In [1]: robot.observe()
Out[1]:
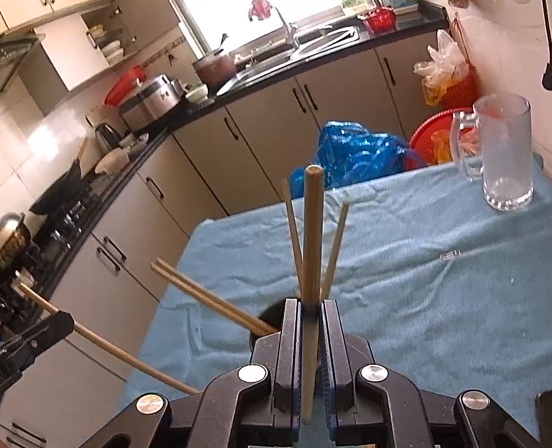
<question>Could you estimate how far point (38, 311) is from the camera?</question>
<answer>about 32.7 in</answer>
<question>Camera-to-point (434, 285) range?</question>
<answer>about 14.6 in</answer>
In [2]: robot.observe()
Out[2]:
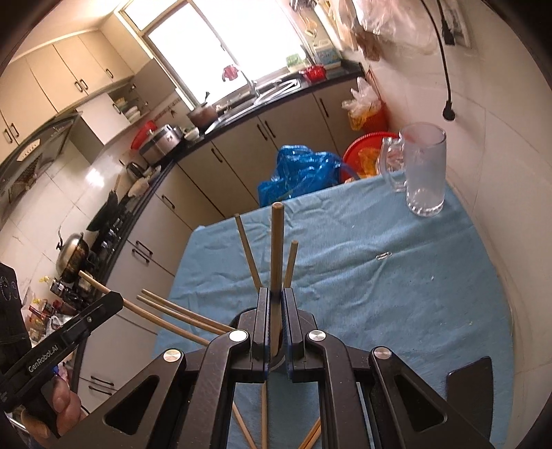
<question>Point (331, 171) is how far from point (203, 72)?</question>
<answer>about 65.3 in</answer>
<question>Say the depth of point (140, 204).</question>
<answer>about 43.9 in</answer>
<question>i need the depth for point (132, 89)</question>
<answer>about 51.5 in</answer>
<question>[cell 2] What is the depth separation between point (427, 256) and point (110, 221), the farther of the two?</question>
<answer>about 31.4 in</answer>
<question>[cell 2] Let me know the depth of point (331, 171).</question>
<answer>about 25.6 in</answer>
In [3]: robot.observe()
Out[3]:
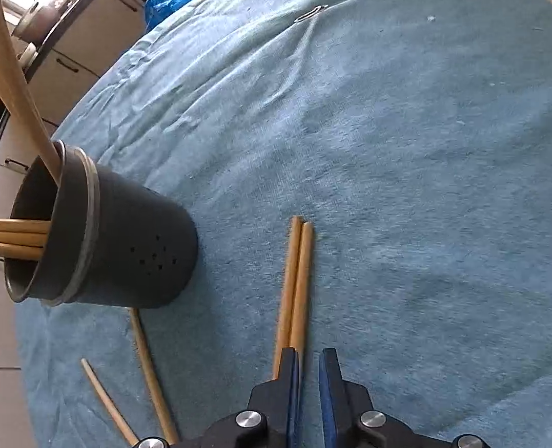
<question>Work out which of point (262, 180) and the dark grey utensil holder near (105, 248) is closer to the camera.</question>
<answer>the dark grey utensil holder near (105, 248)</answer>
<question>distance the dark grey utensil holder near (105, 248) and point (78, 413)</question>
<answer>about 8.5 in</answer>
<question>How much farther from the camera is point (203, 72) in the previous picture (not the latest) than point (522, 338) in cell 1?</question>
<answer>43.7 in</answer>
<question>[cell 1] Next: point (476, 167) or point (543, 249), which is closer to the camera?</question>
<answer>point (543, 249)</answer>
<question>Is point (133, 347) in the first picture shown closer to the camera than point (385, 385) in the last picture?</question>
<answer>no</answer>
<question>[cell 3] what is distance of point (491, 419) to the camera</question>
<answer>about 3.7 in</answer>
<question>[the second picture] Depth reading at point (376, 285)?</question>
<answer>about 11.7 in</answer>
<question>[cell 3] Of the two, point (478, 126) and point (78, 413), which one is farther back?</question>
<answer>point (78, 413)</answer>
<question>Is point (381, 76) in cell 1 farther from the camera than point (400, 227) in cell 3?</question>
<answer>yes</answer>
